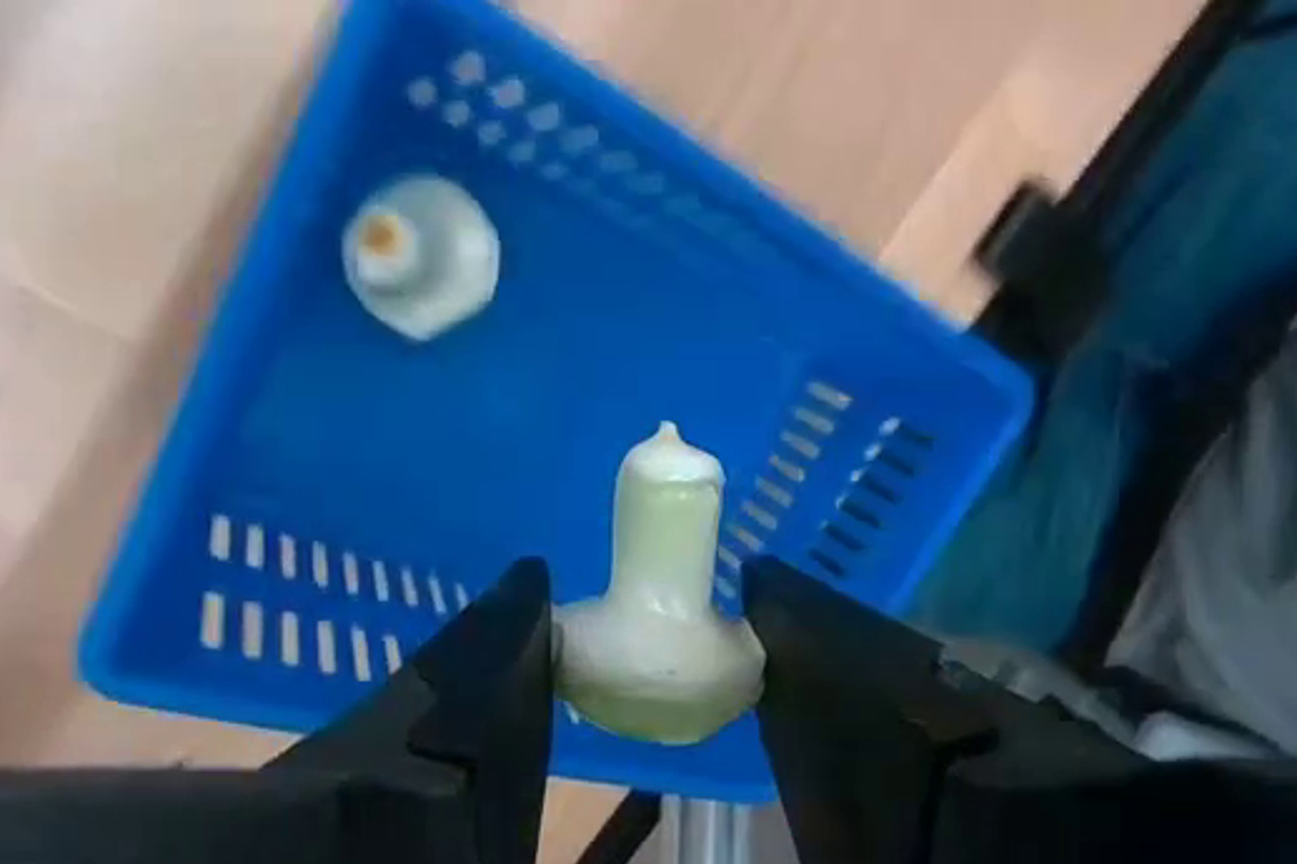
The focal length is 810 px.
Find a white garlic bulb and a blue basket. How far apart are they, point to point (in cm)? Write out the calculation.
White garlic bulb: pixel (662, 662), depth ≈ 9.4 cm
Blue basket: pixel (384, 462), depth ≈ 18.4 cm
Difference across the image ≈ 5.7 cm
Depth difference = 18.4 − 9.4 = 9.0 cm
Straight-line distance = √(difference across the image² + depth difference²) = √(5.7² + 9.0²) = 10.7 cm
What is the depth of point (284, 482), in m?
0.175
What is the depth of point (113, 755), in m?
0.193
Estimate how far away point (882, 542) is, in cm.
18.7
